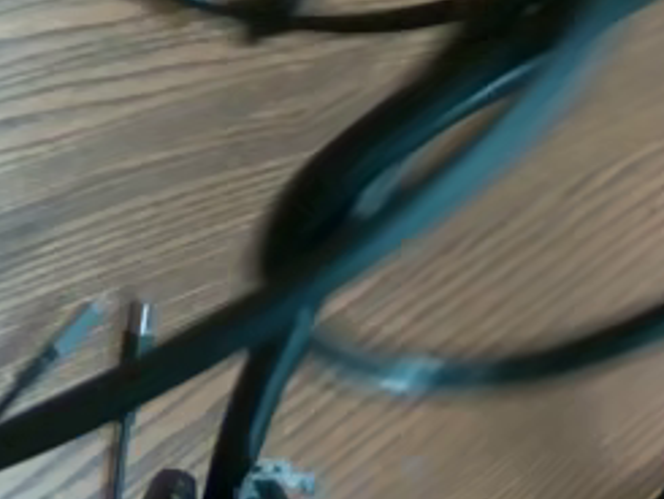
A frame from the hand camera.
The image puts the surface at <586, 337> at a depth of five hundred thirty-six millimetres.
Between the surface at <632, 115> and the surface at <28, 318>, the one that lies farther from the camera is the surface at <632, 115>.
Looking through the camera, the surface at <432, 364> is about four hundred sixty-three millimetres away.
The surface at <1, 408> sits three hundred twenty-nine millimetres from the camera.
